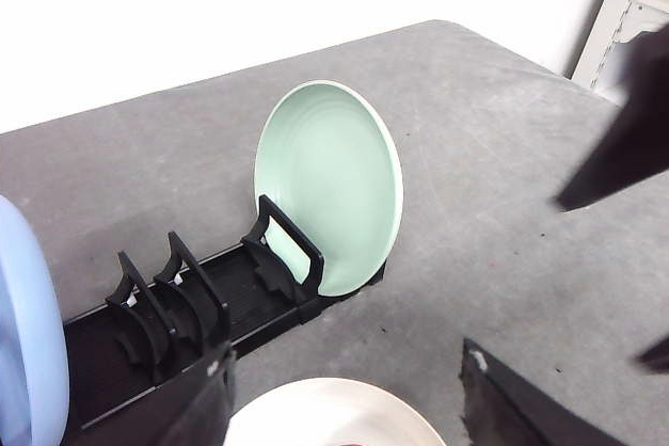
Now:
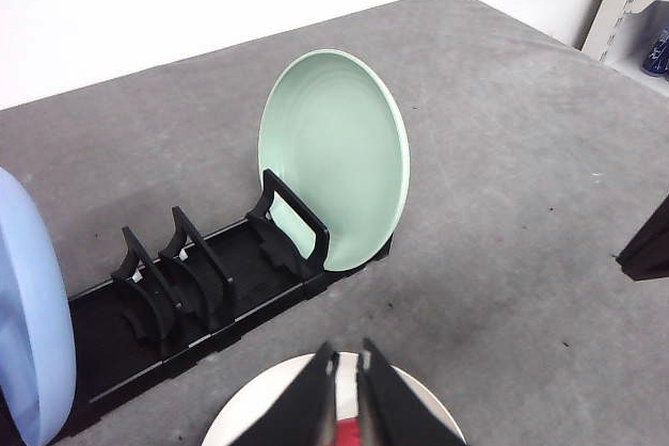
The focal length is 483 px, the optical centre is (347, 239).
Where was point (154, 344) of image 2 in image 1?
[147, 369]
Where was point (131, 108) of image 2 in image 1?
[130, 133]
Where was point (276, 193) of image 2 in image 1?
[272, 218]
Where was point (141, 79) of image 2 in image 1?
[140, 104]
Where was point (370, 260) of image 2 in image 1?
[364, 285]
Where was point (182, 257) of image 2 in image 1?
[177, 282]
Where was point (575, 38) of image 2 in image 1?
[566, 66]
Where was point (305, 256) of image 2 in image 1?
[300, 281]
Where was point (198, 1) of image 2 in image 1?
[198, 30]
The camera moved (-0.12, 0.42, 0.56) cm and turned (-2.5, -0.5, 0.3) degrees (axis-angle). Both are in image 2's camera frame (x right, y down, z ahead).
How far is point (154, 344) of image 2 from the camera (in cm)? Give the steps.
In image 1: (147, 369)
Lens distortion: small
Corrected for the turn = (147, 369) rotated by (2.5, 0.5, -0.3) degrees = (155, 347)
Shift in y = 347 - 344 = 3 px, too small to triangulate
Estimated depth ≈ 41.3 cm
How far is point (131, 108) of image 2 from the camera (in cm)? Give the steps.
In image 1: (130, 133)
Lens distortion: small
Corrected for the turn = (130, 133) rotated by (2.5, 0.5, -0.3) degrees = (132, 112)
Shift in y = 112 - 108 = 4 px, too small to triangulate
Estimated depth ≈ 65.5 cm
